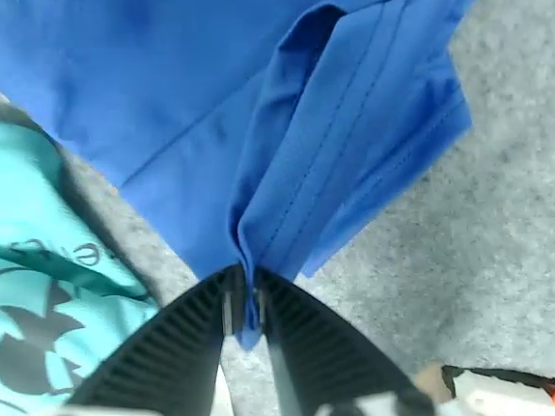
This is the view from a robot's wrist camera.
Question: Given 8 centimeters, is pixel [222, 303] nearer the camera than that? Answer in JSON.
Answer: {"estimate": false}

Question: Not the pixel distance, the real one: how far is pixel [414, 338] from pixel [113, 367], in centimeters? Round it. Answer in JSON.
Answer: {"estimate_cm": 19}

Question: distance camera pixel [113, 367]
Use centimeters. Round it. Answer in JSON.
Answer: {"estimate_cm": 9}

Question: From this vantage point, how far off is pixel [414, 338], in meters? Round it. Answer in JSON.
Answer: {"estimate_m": 0.24}

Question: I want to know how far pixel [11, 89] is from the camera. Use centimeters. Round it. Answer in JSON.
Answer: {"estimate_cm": 18}

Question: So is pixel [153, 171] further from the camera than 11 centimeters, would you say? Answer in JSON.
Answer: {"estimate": true}

